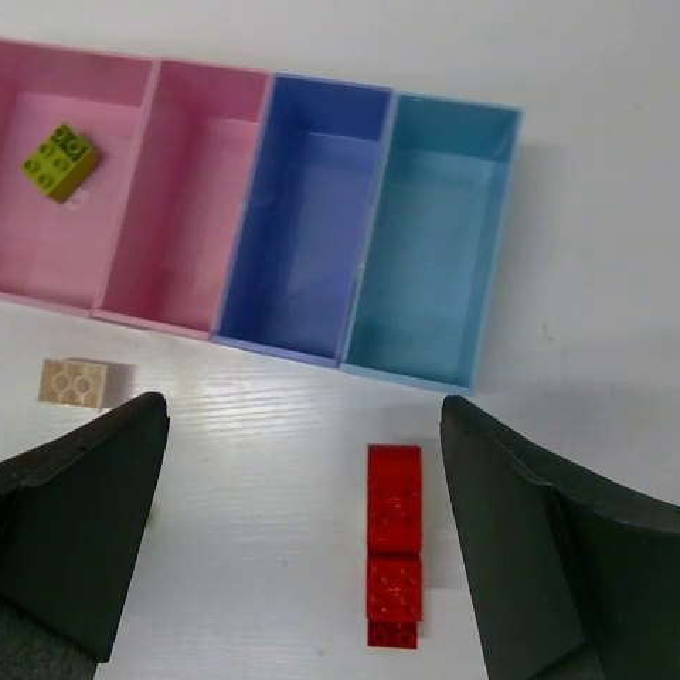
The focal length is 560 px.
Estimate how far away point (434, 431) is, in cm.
37.2
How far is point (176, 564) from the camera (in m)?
0.380
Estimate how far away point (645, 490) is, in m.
0.354
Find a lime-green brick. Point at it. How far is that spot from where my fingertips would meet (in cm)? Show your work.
Where the fingertips would meet: pixel (300, 407), depth ≈ 14.9 cm
Lime-green brick: pixel (65, 159), depth ≈ 39.6 cm
Forward = object depth - fingertip depth = 39.6 - 14.9 = 24.7 cm
Right of the fingertips ≈ -17.8 cm
Down from the fingertips ≈ -14.6 cm
Total distance = sqrt(forward^2 + right^2 + down^2) = sqrt(24.7^2 + (-17.8)^2 + (-14.6)^2) = 33.8 cm
